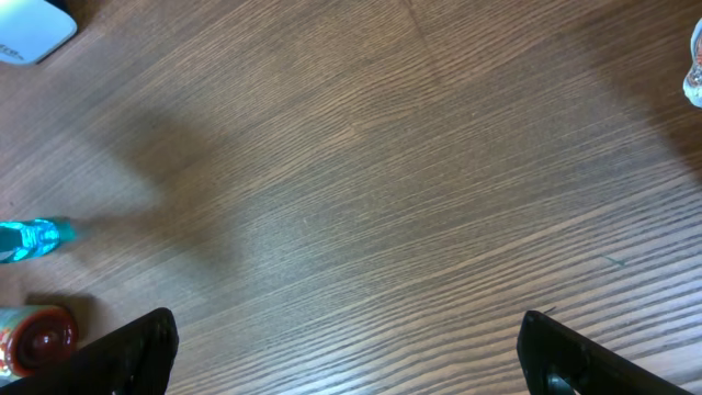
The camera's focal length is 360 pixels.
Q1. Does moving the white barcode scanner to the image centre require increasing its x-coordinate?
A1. yes

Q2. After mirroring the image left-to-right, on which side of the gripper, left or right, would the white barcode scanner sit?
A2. right

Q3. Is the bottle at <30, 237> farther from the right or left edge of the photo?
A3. right

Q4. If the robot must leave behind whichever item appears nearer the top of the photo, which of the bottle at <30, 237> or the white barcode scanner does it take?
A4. the bottle

